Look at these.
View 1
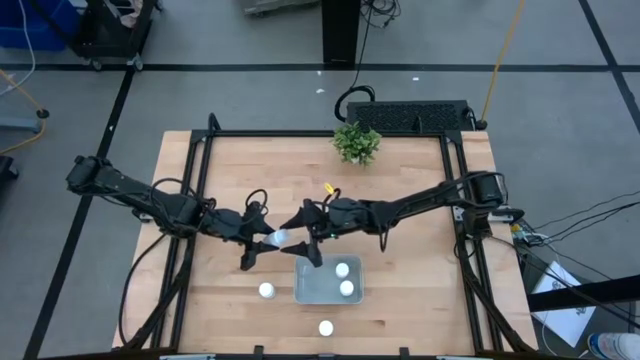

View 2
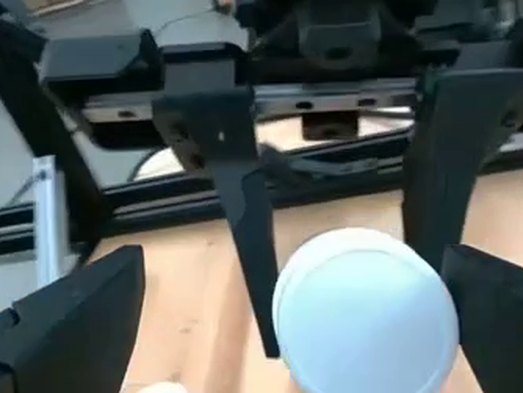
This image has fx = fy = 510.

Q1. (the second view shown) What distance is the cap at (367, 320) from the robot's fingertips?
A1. Roughly 2.0 centimeters

